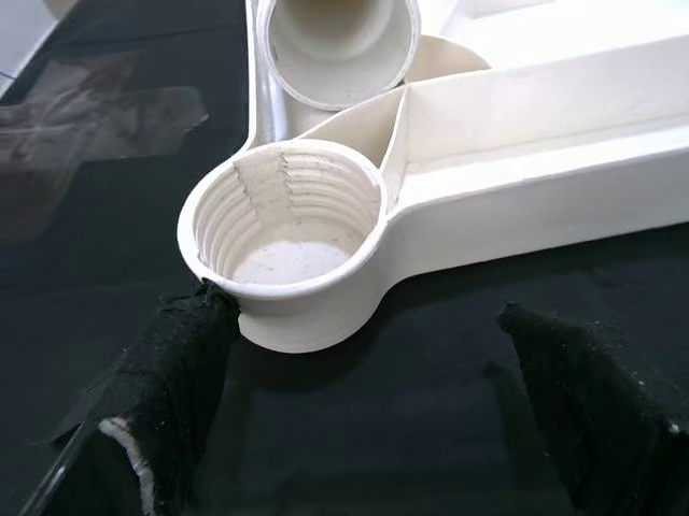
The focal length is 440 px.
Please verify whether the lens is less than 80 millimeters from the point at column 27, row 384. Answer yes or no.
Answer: no
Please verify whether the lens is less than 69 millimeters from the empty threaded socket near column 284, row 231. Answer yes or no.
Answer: no
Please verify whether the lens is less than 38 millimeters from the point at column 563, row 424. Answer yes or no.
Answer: no
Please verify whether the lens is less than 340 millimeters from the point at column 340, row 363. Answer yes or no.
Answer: yes
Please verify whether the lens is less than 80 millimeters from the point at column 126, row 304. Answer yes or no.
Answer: no
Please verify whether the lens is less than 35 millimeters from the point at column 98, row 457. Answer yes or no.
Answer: no
